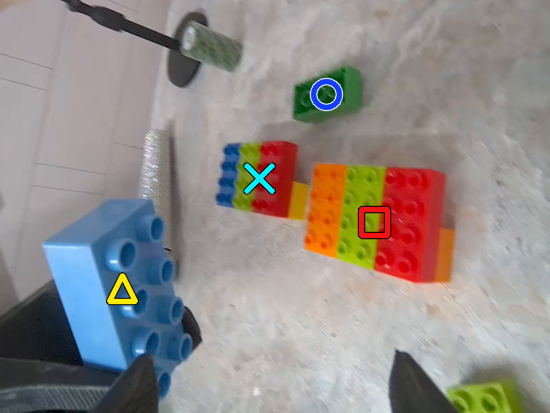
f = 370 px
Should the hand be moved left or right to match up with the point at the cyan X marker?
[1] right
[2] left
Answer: 2
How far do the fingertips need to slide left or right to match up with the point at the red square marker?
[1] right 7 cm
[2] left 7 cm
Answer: 1
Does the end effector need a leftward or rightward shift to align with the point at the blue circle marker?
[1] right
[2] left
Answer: 1
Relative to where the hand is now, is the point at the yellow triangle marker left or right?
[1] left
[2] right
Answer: 1
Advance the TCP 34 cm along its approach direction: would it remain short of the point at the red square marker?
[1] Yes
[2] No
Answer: 2
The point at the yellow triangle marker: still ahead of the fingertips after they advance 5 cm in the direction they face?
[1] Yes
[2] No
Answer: 2
